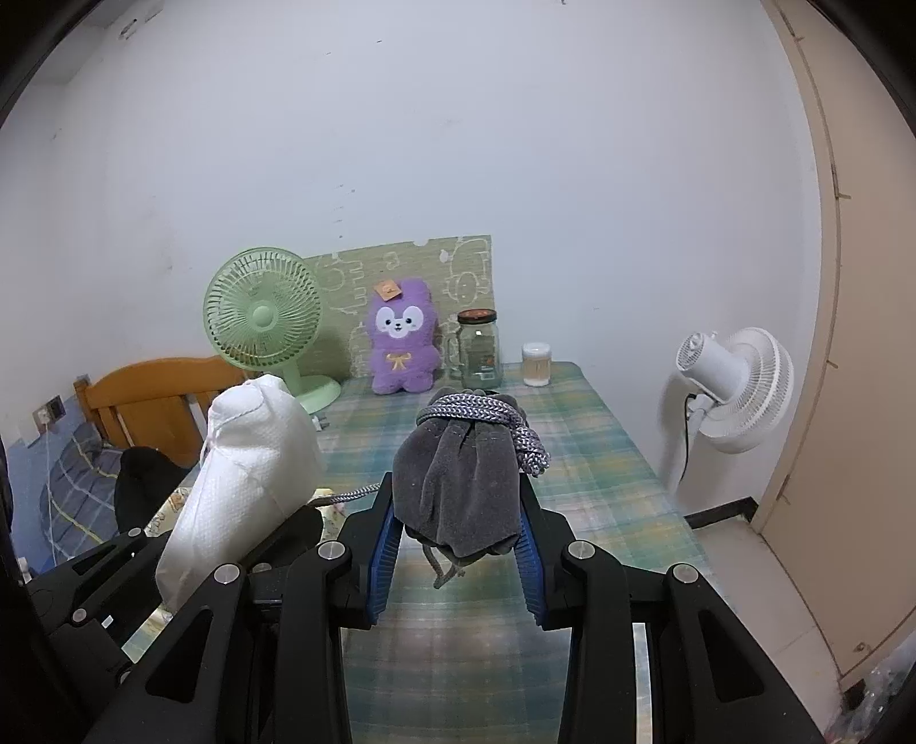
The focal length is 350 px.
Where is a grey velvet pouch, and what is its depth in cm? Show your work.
Pixel: (456, 469)
Opposite edges: (393, 493), (518, 490)
Apparent size = √((518 − 393)² + (493 − 490)²) = 125 px
Physical size ≈ 3.8 cm
Depth = focal length × physical size ÷ apparent size = 350 × 3.8 ÷ 125 = 10.6 cm
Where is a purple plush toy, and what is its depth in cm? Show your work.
Pixel: (402, 324)
Opposite edges: (370, 338), (433, 334)
Apparent size = √((433 − 370)² + (338 − 334)²) = 63 px
Physical size ≈ 12.0 cm
Depth = focal length × physical size ÷ apparent size = 350 × 12.0 ÷ 63 = 66.7 cm
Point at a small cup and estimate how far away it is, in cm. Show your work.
Pixel: (536, 355)
Opposite edges: (536, 342), (536, 386)
Apparent size = 386 − 342 = 44 px
Physical size ≈ 8.2 cm
Depth = focal length × physical size ÷ apparent size = 350 × 8.2 ÷ 44 = 65.2 cm
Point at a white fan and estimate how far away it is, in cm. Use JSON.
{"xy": [745, 378], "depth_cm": 54.8}
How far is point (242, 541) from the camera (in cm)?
8.6
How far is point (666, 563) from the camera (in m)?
0.269
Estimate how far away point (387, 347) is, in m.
0.648
